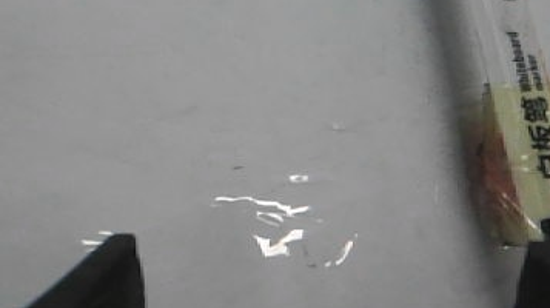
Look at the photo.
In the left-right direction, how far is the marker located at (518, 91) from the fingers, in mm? 50 mm to the right, more or less.
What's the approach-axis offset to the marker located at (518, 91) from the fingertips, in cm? Approximately 8.5 cm.
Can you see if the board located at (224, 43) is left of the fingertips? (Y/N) Y.
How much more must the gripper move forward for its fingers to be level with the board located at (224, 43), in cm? About 9.3 cm along the axis.
